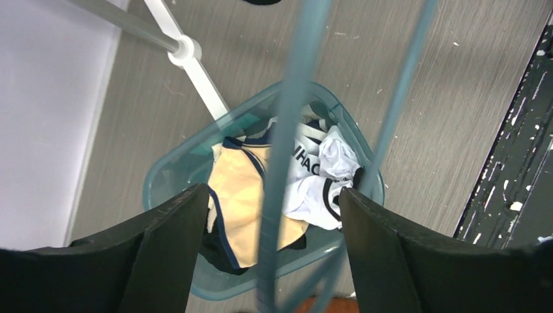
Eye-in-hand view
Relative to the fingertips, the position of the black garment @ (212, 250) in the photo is lower.
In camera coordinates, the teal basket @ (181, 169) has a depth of 504 mm.
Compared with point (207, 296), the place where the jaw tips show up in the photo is higher.
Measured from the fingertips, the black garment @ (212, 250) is 336 mm away.
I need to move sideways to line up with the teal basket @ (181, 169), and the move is 167 mm left.
